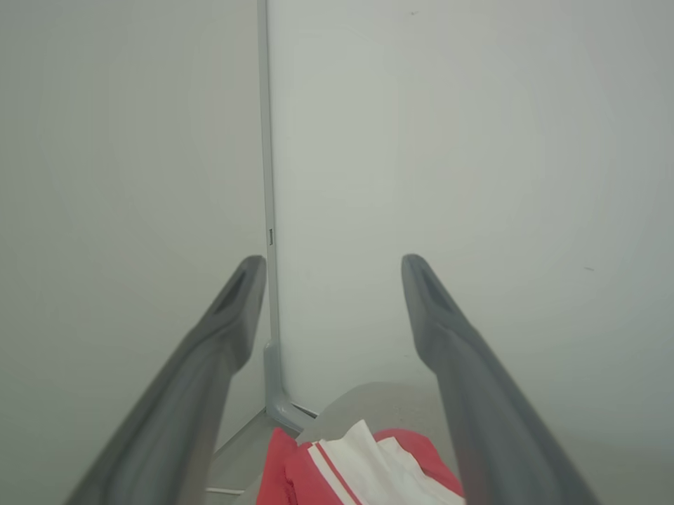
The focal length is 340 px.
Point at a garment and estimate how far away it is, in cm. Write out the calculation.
Position in the image: (364, 468)
Edge pixels: (265, 462), (442, 462)
Apparent span = 442 - 265 = 177 px
Physical span ≈ 15.9 cm
Depth = focal length * physical span / apparent span = 340 * 15.9 / 177 = 30.5 cm
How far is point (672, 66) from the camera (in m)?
0.41
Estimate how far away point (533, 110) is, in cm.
50.0
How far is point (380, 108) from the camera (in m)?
0.62
